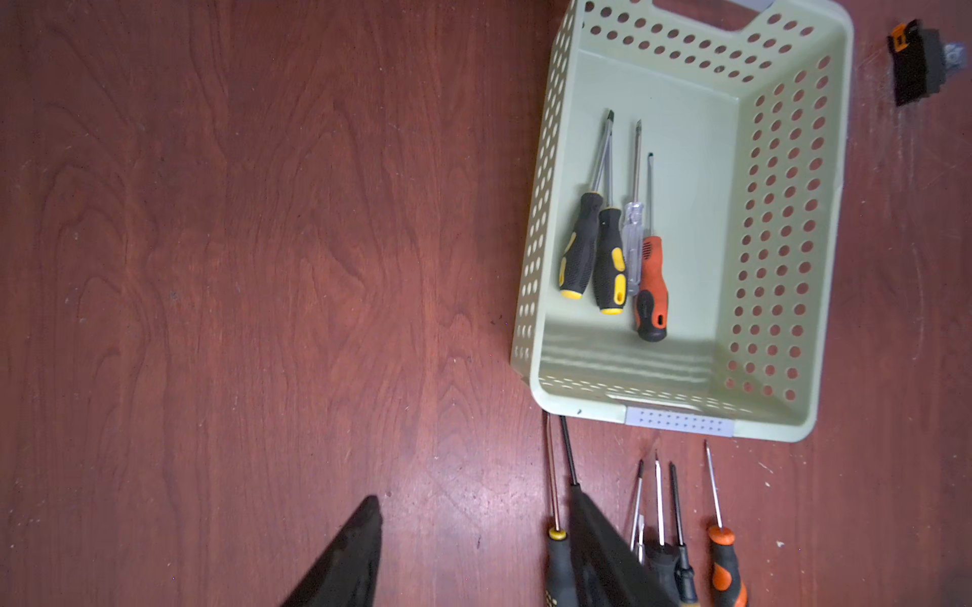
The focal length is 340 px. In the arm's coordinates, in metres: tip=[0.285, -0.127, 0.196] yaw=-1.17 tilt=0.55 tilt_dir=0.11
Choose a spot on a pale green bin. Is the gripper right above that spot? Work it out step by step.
Pale green bin: pixel (678, 424)
Going straight down, the gripper lands at: (442, 387)
Error right in the picture ≈ 0.148 m
Error up in the picture ≈ -0.015 m
Picture right, in the arm's axes = (cos(yaw), sin(yaw)) = (cos(-1.17), sin(-1.17)) = (0.390, -0.921)
Picture up, in the arm's axes = (-sin(yaw), cos(yaw)) = (0.921, 0.390)
Move = error right × picture right + error up × picture up = 0.148 × (0.390, -0.921) + (-0.015) × (0.921, 0.390) = (0.044, -0.142) m
Goal = tip + move = (0.285, -0.127) + (0.044, -0.142) = (0.329, -0.269) m
Length of the move = √(0.044² + (-0.142)²) = 0.149 m
Lined up (within 0.02 m)? 0.149 ≥ 0.02, so no
